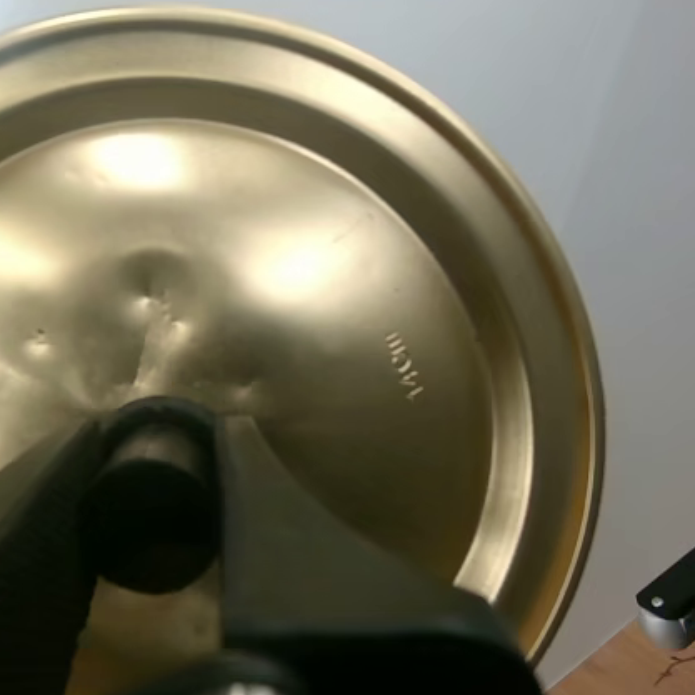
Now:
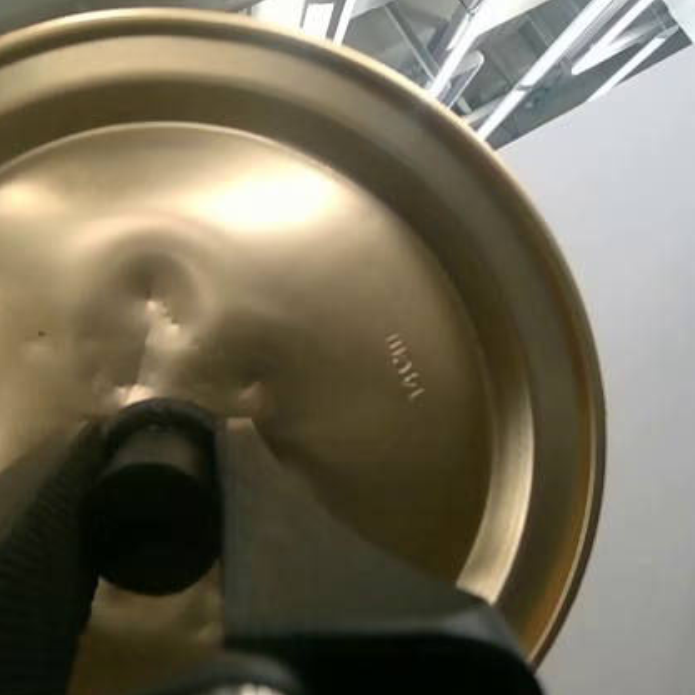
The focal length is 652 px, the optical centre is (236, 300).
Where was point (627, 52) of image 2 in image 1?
out of view
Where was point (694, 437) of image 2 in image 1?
[559, 129]
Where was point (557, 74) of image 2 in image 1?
out of view
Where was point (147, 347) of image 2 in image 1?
moved
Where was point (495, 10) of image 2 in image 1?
out of view
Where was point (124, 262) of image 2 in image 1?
moved
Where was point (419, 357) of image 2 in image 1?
moved
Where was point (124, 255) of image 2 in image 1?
moved
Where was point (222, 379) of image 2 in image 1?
moved
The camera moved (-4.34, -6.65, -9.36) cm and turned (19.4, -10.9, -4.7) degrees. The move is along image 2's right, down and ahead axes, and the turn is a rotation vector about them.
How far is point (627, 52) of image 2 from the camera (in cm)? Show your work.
In image 1: out of view, so can't triangulate
Depth by eye ~ 459.3 cm
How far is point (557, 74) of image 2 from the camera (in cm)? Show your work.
In image 1: out of view, so can't triangulate
Depth by eye ~ 485.2 cm
